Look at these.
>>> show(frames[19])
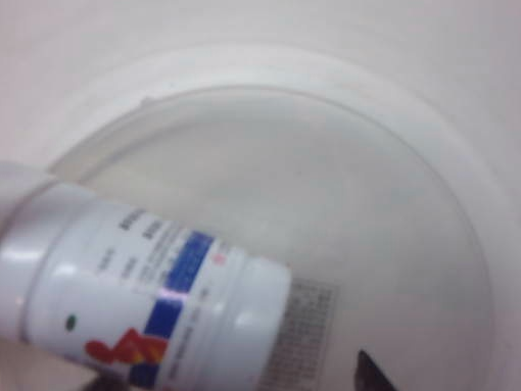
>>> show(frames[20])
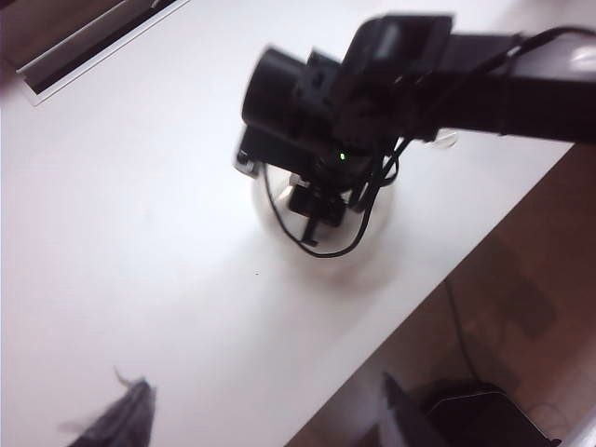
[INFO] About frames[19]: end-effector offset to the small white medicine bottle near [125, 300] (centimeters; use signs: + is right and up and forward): [-1.9, 2.3, -0.4]
